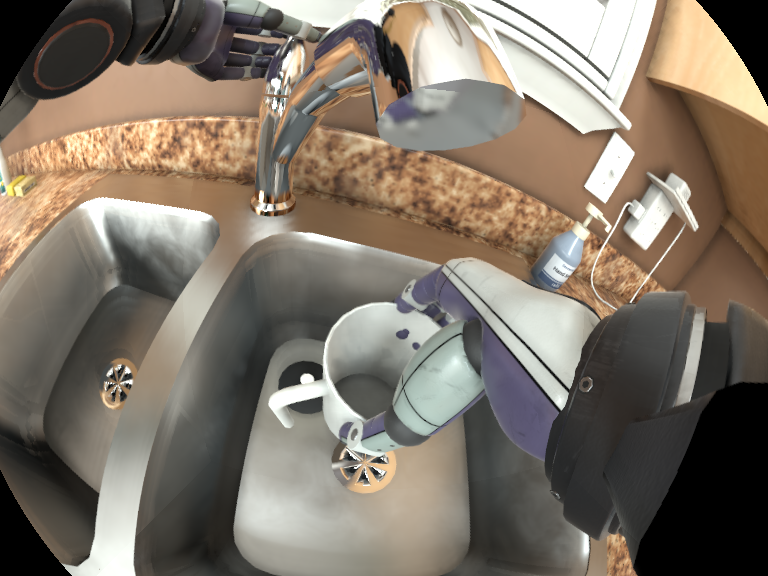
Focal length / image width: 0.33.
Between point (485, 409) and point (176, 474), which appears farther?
point (485, 409)

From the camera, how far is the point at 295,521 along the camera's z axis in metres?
0.20

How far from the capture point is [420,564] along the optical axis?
0.18 metres

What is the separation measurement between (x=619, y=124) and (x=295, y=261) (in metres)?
0.51

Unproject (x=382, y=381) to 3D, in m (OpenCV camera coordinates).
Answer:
(-0.002, 0.096, 0.252)

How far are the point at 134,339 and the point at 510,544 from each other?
0.60 metres

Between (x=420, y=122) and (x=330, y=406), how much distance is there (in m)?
0.16

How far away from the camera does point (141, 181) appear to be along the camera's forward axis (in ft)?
0.86

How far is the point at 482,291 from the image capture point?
0.09 m

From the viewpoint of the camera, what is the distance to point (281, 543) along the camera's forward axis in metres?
0.17

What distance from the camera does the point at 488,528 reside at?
0.21 metres

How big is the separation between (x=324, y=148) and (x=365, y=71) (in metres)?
0.27

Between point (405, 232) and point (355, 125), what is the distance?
16.6cm

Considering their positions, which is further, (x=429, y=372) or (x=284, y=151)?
(x=284, y=151)

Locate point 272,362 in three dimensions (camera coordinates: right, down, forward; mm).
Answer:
(-160, 107, 332)

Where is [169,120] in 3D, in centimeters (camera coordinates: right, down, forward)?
(-34.2, -26.7, 24.1)

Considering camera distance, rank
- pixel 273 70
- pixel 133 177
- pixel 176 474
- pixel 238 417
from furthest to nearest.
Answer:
1. pixel 133 177
2. pixel 238 417
3. pixel 273 70
4. pixel 176 474

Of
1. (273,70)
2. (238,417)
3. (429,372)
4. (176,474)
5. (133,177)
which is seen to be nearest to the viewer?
(429,372)

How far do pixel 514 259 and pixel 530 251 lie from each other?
66 mm

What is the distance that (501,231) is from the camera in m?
0.39

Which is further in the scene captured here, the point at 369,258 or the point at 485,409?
the point at 485,409

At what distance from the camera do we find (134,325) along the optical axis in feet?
0.92

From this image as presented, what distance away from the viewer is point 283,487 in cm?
22.4
